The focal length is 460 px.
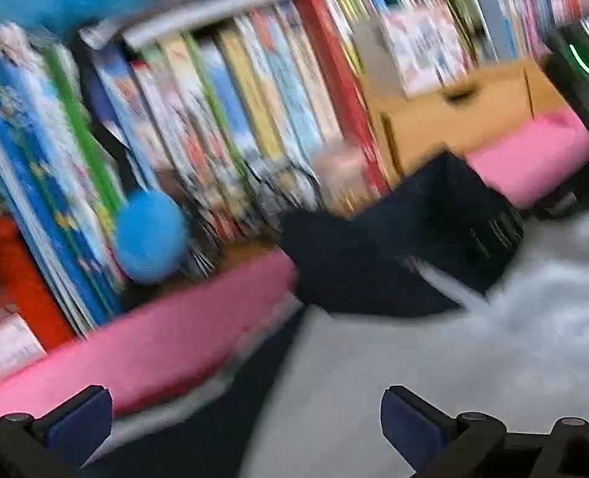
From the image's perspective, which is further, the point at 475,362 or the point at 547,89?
the point at 547,89

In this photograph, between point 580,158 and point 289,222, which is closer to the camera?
point 289,222

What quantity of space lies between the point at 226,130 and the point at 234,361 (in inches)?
9.91

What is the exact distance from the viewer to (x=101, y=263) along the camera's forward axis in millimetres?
375

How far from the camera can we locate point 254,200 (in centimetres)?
43.2

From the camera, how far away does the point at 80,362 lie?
1.091 feet

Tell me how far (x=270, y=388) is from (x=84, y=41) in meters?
0.326

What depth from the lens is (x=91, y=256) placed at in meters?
0.369

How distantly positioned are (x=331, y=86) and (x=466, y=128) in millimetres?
164

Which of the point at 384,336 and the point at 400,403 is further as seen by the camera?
the point at 384,336

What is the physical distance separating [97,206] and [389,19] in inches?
13.35

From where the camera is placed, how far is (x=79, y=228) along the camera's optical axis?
36.0cm

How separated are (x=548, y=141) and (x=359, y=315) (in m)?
0.369

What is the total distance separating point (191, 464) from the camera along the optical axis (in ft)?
0.647

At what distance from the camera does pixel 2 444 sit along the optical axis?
70 mm

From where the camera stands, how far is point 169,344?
324mm

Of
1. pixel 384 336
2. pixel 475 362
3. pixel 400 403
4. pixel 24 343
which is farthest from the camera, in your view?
pixel 24 343

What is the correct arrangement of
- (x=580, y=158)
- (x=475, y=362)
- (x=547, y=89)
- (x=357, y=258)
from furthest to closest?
1. (x=547, y=89)
2. (x=580, y=158)
3. (x=357, y=258)
4. (x=475, y=362)

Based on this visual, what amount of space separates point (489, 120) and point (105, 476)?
52.1 centimetres

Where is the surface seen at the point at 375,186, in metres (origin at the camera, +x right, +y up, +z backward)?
(0.086, 0.056, -0.474)

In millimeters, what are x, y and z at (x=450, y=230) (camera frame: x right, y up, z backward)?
(109, 7, -308)

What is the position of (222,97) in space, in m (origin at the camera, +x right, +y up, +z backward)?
(-0.068, 0.141, -0.432)

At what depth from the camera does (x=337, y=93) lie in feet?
1.489
